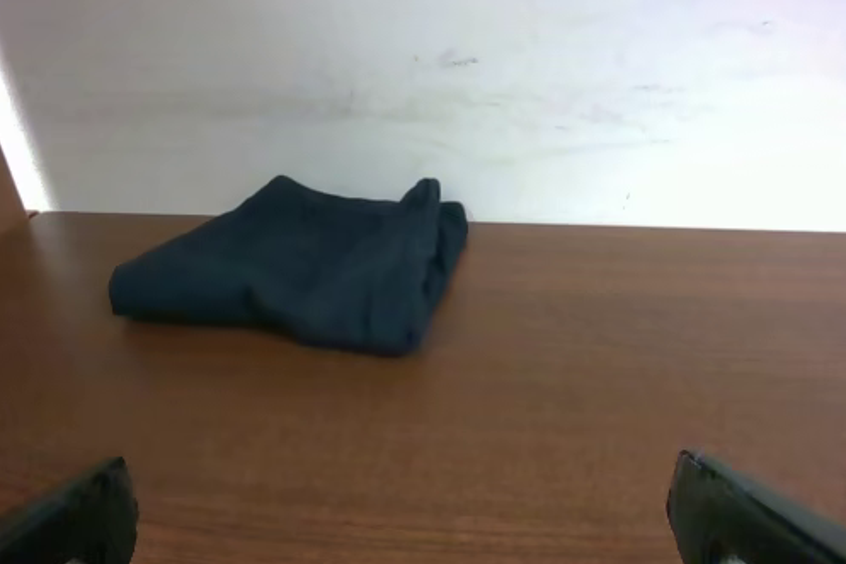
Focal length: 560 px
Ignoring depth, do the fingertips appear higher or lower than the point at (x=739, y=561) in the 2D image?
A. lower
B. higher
B

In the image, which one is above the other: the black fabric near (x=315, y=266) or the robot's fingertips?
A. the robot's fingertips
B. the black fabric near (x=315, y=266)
B

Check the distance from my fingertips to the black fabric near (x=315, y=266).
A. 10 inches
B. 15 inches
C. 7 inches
B

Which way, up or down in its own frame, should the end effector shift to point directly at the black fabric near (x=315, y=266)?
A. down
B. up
A

